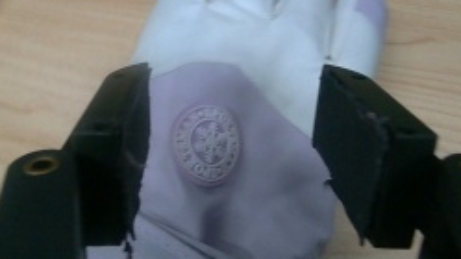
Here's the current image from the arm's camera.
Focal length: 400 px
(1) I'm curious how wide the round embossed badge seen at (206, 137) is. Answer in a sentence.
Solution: For the round embossed badge seen at (206, 137), the width is 2cm.
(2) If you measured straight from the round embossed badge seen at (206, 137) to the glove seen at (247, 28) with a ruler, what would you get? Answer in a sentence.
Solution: Measured in 3D, the distance from the round embossed badge seen at (206, 137) to the glove seen at (247, 28) is 6cm.
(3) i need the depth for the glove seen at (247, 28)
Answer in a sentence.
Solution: The camera is separated from the glove seen at (247, 28) by 17cm.
